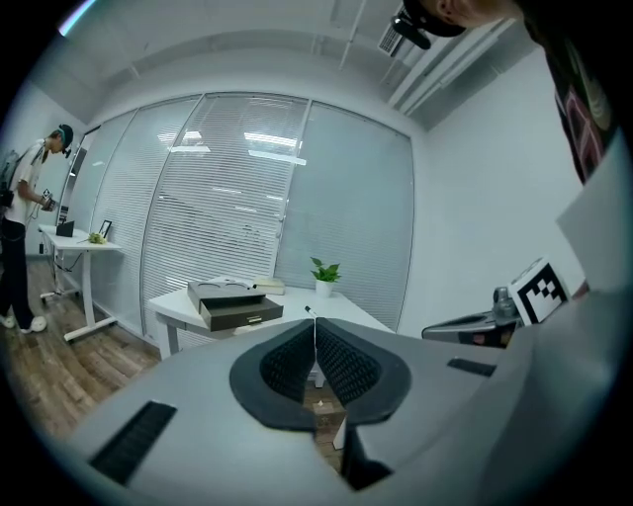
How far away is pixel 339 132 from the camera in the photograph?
1.091m

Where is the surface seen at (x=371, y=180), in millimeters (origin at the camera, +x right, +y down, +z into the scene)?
(466, -573, 1119)

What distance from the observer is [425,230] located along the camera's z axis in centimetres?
120.4

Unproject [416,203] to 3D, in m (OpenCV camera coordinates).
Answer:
(0.951, -0.436, 1.197)

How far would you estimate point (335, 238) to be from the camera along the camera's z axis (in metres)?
1.049

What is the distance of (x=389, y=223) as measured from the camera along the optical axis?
3.717 feet

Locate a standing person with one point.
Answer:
(20,247)

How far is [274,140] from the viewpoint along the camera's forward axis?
39.20 inches

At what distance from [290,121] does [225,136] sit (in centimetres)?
55.8

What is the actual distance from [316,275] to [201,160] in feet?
4.039

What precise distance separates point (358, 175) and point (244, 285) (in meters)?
1.116

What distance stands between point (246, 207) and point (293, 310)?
0.767 metres

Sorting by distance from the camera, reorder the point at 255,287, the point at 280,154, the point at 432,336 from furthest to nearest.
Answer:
the point at 280,154
the point at 255,287
the point at 432,336

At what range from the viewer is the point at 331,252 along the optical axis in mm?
1041

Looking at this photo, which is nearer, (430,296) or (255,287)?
(255,287)

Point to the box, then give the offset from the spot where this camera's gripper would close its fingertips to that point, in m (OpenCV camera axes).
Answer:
[234,302], offset (-0.270, 0.122, 0.330)

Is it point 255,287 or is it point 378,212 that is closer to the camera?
point 255,287

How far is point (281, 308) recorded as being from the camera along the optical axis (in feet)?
1.554

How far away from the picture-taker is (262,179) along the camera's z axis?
3.196ft
